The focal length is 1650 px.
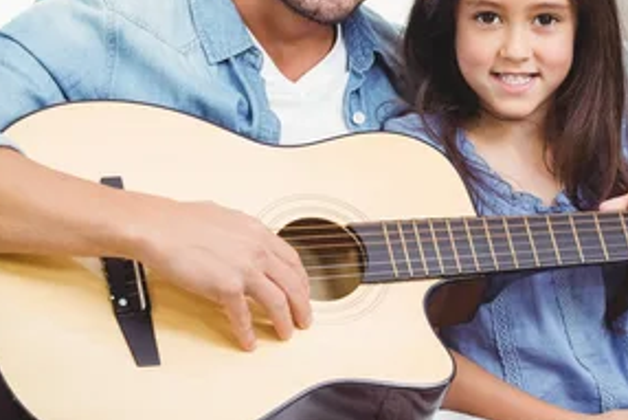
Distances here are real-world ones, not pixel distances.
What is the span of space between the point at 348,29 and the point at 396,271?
42 centimetres

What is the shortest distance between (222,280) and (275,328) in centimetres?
9

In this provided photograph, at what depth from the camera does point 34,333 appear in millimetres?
1513

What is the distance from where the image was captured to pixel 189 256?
1.52m

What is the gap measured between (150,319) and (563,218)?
45cm

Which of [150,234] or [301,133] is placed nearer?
[150,234]

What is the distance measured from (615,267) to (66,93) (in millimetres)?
645

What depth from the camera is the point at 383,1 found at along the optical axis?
3342 mm

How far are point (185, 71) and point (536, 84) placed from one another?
40 centimetres

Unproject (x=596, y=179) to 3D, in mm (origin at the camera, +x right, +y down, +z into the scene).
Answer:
(327, -35, 1902)

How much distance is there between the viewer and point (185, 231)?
1537 millimetres

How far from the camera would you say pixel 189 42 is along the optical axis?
72.0 inches

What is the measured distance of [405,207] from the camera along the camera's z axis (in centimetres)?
171

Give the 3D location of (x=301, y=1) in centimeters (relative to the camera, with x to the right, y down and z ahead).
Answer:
(-1, -23, 186)

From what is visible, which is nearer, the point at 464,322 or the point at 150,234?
the point at 150,234

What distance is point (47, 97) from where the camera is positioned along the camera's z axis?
172 cm

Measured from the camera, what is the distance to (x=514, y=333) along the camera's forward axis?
1849 millimetres

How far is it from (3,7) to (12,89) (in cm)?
163

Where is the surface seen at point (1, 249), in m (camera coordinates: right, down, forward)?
(-0.29, 0.04, 1.54)

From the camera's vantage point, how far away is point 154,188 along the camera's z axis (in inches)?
64.9
